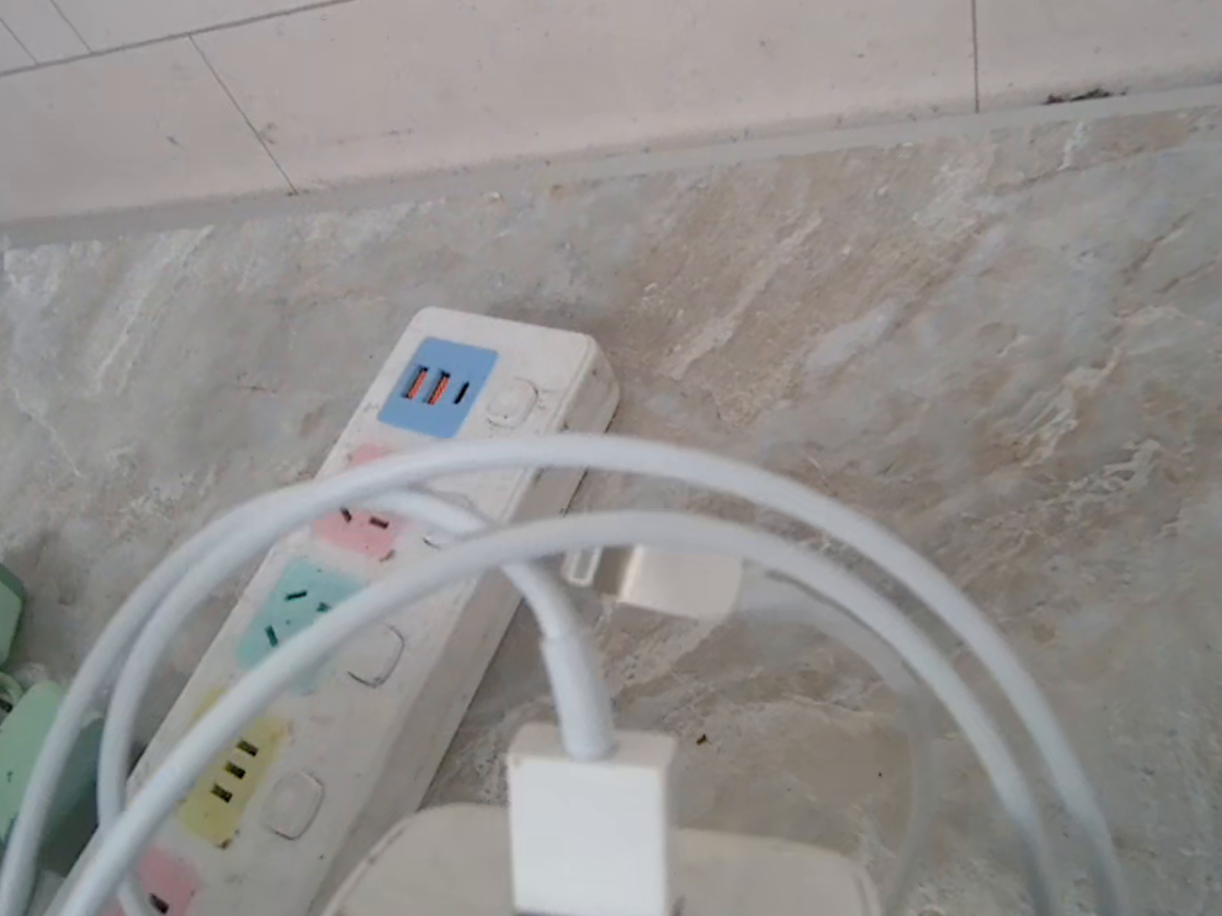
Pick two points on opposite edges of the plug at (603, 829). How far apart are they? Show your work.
Physical size ≈ 1.3 cm
Edge pixels: (510, 829), (672, 829)
Size in the image = 672 − 510 = 162 px
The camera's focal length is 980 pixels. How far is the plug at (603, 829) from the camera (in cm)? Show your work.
Depth = focal length × physical size / size in the image = 980 × 1.3 / 162 = 7.9 cm
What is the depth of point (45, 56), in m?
0.48
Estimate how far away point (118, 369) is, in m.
0.45
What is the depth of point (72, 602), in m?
0.38
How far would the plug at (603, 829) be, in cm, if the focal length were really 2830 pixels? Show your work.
Depth = focal length × physical size / size in the image = 2830 × 1.3 / 162 = 22.7 cm
